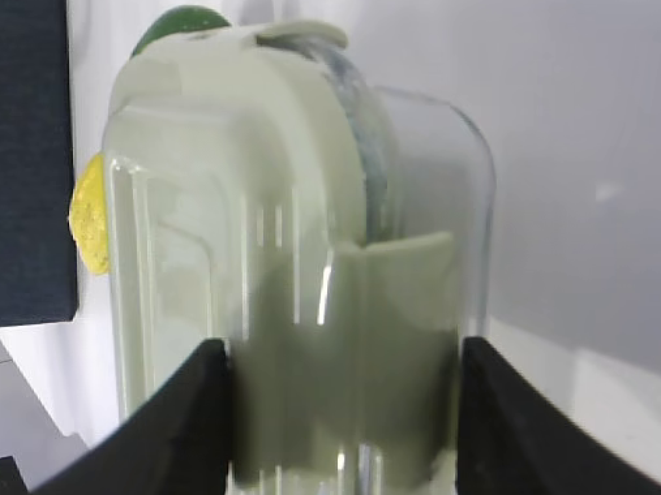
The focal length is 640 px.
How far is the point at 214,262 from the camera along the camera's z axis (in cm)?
11.6

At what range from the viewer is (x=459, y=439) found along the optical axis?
11.8 centimetres

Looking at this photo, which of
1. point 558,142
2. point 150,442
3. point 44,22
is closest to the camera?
point 150,442

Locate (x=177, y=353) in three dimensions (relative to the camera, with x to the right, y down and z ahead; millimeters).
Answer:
(-33, 23, 138)

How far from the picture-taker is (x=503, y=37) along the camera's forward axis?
0.446 feet

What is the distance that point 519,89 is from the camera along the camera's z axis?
0.14 meters

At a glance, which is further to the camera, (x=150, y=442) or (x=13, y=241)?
(x=13, y=241)

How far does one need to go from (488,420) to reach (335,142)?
0.05m

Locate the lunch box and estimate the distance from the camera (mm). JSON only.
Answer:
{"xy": [295, 196], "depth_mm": 99}

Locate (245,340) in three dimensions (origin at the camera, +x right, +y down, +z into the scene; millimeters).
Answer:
(-14, 15, 107)

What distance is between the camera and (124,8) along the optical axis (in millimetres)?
305

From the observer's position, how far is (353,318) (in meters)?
0.10

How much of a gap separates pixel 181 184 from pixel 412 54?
7.2 cm

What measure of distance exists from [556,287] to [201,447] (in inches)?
3.21

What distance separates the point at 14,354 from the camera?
679mm

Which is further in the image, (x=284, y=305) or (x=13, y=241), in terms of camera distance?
(x=13, y=241)

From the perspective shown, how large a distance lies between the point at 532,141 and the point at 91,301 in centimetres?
36.3

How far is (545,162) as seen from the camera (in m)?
0.13
